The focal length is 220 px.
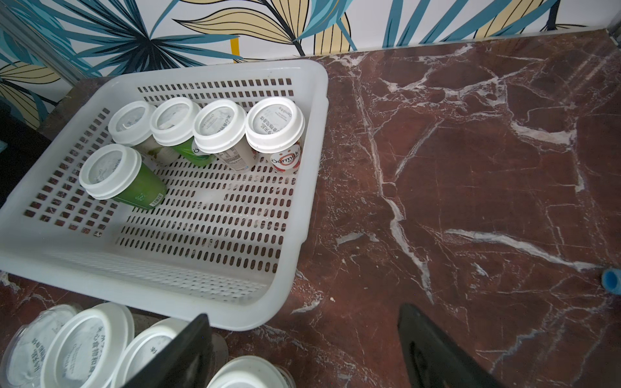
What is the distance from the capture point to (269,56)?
0.490 m

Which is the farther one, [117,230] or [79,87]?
[79,87]

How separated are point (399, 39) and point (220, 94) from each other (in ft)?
1.169

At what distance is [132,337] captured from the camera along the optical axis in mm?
194

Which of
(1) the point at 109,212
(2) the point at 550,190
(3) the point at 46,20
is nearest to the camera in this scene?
(2) the point at 550,190

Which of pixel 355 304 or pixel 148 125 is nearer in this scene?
pixel 355 304

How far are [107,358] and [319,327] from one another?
183mm

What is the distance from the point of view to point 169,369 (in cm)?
6.6

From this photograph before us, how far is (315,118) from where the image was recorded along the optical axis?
217 millimetres

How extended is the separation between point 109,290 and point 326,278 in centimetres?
19.6

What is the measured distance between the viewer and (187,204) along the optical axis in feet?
1.069

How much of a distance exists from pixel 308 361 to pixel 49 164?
38.0 cm

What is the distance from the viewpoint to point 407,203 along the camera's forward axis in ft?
0.883

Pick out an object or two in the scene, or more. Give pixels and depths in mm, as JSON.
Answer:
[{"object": "barcode", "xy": [156, 201], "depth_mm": 326}]

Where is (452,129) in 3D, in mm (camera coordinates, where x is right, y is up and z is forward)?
(205, 78, 302)

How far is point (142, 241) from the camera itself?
1.026ft

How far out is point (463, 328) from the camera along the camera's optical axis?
0.205 meters

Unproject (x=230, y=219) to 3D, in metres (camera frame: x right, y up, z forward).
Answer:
(-0.103, -0.037, 0.303)
